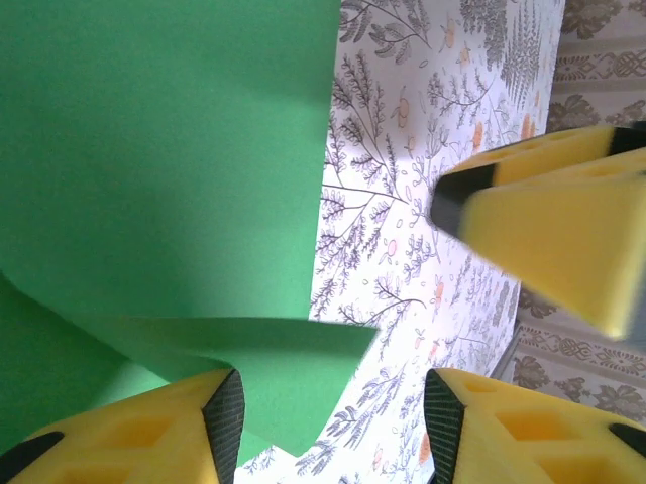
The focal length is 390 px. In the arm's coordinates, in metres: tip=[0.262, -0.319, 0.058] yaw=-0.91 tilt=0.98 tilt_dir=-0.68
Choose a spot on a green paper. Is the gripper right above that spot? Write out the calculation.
Green paper: at (176, 345)
Where the gripper would land: (216, 338)
Error right in the image: about -0.018 m
Error up in the image: about 0.008 m
Image right, in the arm's axes = (cos(yaw), sin(yaw)) = (cos(-0.91), sin(-0.91)) = (0.614, -0.790)
Image up, in the arm's axes = (-sin(yaw), cos(yaw)) = (0.790, 0.614)
Move = error right * image right + error up * image up = -0.018 * (0.614, -0.790) + 0.008 * (0.790, 0.614) = (-0.005, 0.019) m
New position = tip + move = (0.262, -0.319) + (-0.005, 0.019) = (0.257, -0.300) m
Length of the move = sqrt((-0.005)^2 + 0.019^2) = 0.01965 m
Lined up (within 0.02 m)? 0.01965 < 0.02, so yes
